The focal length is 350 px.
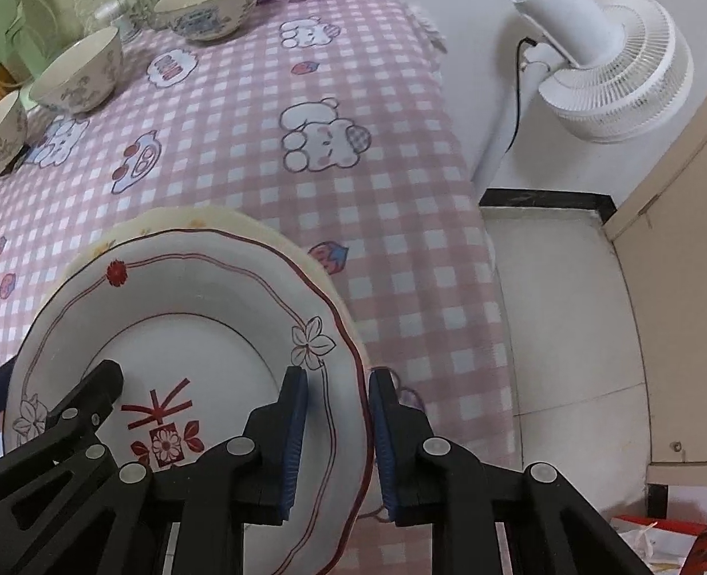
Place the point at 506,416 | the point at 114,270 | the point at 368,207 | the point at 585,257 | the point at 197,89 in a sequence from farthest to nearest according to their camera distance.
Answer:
the point at 585,257 → the point at 197,89 → the point at 368,207 → the point at 506,416 → the point at 114,270

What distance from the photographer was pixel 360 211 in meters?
0.213

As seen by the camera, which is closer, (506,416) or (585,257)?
(506,416)

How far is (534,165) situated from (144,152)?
959 mm

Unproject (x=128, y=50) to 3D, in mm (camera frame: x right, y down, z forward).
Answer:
(-313, -340, 338)

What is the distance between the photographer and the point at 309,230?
0.685 feet

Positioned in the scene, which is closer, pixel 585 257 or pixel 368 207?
pixel 368 207

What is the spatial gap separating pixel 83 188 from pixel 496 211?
3.596 feet

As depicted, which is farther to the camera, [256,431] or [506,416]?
[506,416]

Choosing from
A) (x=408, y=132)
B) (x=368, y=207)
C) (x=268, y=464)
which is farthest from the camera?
(x=408, y=132)

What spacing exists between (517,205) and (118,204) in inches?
43.94

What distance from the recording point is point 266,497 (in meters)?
0.064

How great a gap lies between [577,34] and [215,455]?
548 mm

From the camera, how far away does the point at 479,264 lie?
0.647 feet

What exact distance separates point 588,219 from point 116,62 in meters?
1.353

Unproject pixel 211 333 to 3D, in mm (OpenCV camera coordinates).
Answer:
(-62, 20, 144)

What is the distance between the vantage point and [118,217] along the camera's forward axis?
22.2cm

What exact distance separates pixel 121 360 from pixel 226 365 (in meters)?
0.056

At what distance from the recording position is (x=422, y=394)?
17.2cm

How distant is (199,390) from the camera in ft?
0.444

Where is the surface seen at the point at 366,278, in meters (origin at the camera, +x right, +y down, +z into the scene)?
(0.007, -0.005, 0.196)

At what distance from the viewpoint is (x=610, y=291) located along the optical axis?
94.8 cm

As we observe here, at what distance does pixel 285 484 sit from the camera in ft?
0.228
